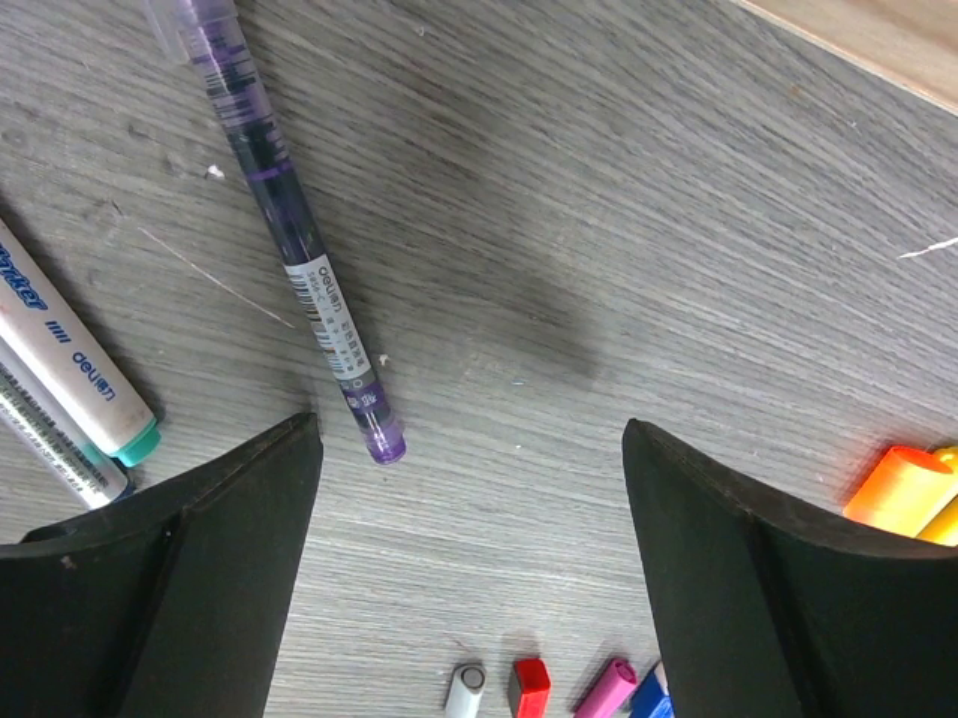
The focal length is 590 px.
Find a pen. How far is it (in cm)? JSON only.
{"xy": [98, 482], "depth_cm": 13.6}
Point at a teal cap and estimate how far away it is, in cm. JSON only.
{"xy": [141, 448], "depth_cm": 13.3}
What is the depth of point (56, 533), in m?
0.072
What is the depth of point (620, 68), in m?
0.122
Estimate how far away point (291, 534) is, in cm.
12.3
